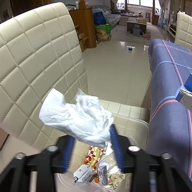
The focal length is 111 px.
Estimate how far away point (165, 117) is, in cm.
19.1
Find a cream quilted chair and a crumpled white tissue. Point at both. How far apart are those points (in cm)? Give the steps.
Cream quilted chair: pixel (21, 72), depth: about 22.4 cm
Crumpled white tissue: pixel (79, 119), depth: about 9.6 cm
Difference across the image: about 18.5 cm
Depth difference = 22.4 - 9.6 = 12.8 cm
Distance = sqrt(difference across the image^2 + depth difference^2) = sqrt(18.5^2 + 12.8^2) = 22.5 cm
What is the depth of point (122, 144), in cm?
8.3
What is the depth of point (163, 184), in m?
0.043
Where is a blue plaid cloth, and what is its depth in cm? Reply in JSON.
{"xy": [171, 124], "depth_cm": 16.8}
